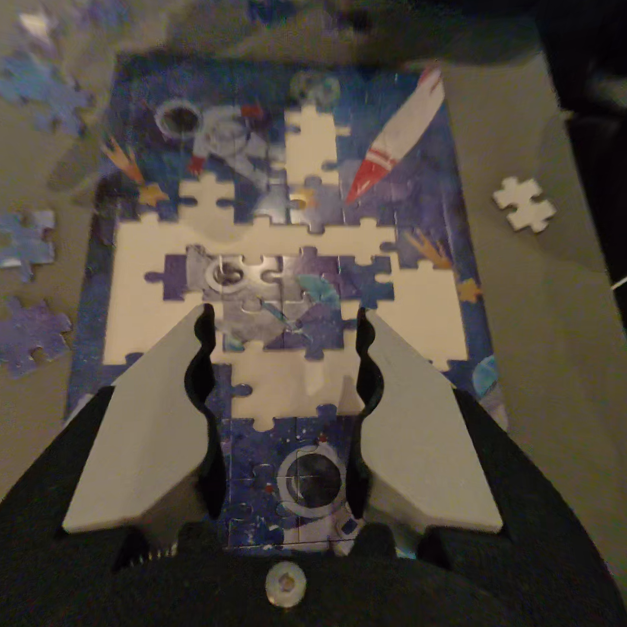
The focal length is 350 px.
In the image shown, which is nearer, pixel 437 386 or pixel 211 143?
pixel 437 386

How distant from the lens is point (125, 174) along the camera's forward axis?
7.95 inches

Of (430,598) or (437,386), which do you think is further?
(437,386)

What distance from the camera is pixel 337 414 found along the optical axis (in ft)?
0.55

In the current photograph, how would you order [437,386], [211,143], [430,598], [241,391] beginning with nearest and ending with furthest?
[430,598]
[437,386]
[241,391]
[211,143]

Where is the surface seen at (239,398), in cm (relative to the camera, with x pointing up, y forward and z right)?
(-4.3, 16.5, -3.8)

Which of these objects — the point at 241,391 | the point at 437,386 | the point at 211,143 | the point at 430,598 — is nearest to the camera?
the point at 430,598

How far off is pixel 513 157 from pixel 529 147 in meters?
0.02

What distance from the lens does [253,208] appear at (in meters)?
0.21

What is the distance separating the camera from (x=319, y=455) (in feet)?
0.53

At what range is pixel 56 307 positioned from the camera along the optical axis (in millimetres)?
168

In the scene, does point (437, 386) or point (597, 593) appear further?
point (437, 386)

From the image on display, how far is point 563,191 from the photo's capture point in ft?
0.80

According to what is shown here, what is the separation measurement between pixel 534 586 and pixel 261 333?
14.4cm

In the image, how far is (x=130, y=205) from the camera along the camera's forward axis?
195 millimetres

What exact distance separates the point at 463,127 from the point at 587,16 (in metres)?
0.14

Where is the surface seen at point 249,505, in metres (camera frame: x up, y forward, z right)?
(-0.087, 0.147, -0.030)

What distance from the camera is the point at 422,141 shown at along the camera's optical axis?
24.2 cm

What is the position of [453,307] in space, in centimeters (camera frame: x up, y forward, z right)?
(0.2, 20.1, 7.6)

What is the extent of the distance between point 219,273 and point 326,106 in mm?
137

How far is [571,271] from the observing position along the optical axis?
0.22 meters

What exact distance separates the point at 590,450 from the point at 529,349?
5.7cm

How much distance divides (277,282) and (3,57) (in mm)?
225
